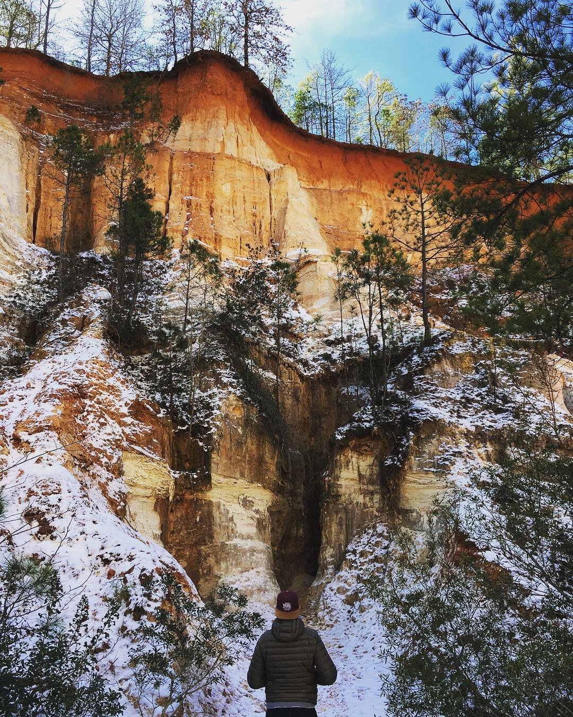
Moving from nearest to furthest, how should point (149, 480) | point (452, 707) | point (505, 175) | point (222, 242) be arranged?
1. point (452, 707)
2. point (505, 175)
3. point (149, 480)
4. point (222, 242)

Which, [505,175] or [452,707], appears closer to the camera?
[452,707]

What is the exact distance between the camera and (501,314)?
27.7ft

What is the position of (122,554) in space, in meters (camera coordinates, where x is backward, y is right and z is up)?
(-8.75, -2.69, -3.21)

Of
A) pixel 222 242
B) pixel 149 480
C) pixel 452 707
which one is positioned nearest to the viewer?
pixel 452 707

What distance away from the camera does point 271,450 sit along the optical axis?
18188 mm

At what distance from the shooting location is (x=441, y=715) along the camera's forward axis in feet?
21.1

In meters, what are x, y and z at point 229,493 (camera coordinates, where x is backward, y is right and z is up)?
(-16.78, -1.78, -4.24)

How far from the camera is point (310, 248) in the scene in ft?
87.3

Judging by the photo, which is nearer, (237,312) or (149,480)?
(149,480)

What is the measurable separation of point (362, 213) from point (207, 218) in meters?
10.3

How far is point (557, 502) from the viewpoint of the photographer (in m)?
7.61

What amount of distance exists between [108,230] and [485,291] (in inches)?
634

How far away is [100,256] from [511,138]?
19.4 m

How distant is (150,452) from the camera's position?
14781 mm

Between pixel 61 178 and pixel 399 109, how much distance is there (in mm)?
27406

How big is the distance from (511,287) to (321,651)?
5626 millimetres

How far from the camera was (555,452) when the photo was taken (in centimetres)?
1037

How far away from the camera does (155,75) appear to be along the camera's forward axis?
1206 inches

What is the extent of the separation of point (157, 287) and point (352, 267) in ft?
26.4

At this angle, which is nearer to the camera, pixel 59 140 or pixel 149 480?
pixel 149 480

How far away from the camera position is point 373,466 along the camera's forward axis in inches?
690

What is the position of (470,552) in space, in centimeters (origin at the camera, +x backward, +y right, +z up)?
(-1248, 430, -452)
